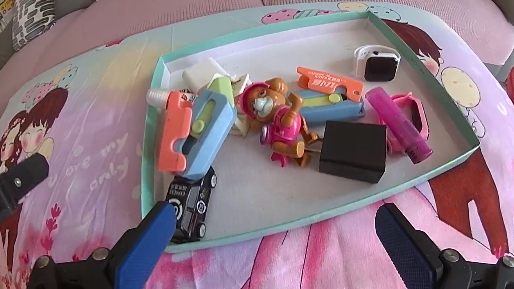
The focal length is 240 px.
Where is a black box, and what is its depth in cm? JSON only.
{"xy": [351, 152], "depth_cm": 17.1}
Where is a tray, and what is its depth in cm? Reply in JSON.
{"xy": [427, 81], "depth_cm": 21.6}
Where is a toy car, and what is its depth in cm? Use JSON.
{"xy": [191, 205], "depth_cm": 16.6}
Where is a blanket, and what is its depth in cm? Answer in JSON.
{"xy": [269, 287], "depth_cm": 14.9}
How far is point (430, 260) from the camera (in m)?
0.060
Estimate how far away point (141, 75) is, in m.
0.297
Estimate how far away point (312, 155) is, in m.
0.201
